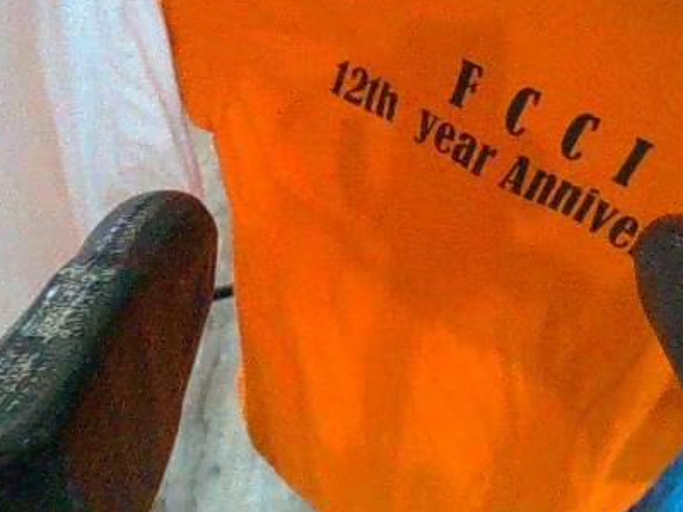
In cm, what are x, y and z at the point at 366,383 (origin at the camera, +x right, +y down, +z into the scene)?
(1.8, 9.0, 49.9)

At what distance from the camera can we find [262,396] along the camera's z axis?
614mm

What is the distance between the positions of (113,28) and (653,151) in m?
0.29

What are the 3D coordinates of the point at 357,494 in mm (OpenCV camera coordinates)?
(14, 194, 581)

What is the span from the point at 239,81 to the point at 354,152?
0.304ft

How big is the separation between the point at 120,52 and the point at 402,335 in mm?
243

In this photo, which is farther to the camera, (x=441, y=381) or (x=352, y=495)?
(x=352, y=495)

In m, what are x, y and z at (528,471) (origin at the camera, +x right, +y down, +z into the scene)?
(0.118, 0.135, 0.437)

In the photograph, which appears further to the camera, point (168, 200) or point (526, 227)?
point (526, 227)

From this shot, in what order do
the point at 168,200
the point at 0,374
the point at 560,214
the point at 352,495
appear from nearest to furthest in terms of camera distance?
the point at 0,374 < the point at 168,200 < the point at 560,214 < the point at 352,495

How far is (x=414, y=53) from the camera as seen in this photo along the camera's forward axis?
0.34 m

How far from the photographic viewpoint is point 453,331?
0.42 meters

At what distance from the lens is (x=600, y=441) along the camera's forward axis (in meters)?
0.38

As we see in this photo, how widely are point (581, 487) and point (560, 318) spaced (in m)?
0.11

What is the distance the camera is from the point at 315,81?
392 mm

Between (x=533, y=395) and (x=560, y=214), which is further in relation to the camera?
(x=533, y=395)

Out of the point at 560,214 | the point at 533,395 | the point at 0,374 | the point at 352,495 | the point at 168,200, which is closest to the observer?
the point at 0,374

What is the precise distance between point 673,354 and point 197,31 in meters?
0.39

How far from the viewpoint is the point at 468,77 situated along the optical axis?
0.32m

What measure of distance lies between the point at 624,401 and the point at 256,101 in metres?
0.28

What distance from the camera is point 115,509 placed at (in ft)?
0.24

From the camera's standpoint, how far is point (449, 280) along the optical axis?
400 millimetres

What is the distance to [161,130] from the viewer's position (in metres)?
0.41
